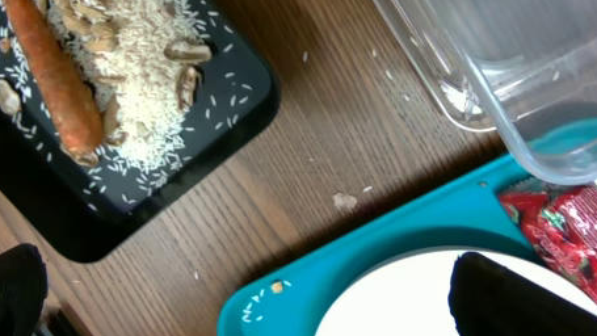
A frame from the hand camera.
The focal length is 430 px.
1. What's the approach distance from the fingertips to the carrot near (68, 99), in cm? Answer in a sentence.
Looking down the gripper's axis, the fingertips are behind the carrot near (68, 99) by 16.6 cm.
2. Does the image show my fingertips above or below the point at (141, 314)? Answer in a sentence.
The fingertips appear above the point at (141, 314) in the image.
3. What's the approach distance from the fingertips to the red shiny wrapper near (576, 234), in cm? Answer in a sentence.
Looking down the gripper's axis, the fingertips are behind the red shiny wrapper near (576, 234) by 10.6 cm.
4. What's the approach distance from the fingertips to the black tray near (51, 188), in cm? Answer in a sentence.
Looking down the gripper's axis, the fingertips are behind the black tray near (51, 188) by 18.0 cm.
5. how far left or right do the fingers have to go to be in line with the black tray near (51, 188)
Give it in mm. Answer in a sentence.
For the fingers to line up with the black tray near (51, 188), the hand should shift 141 mm left.
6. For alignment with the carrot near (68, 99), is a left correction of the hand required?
yes
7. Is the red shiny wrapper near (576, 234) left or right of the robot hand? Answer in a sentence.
From the hand's current position, the red shiny wrapper near (576, 234) is to the right.
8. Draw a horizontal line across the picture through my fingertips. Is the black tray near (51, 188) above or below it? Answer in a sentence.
In the picture, the black tray near (51, 188) is above the fingertips.
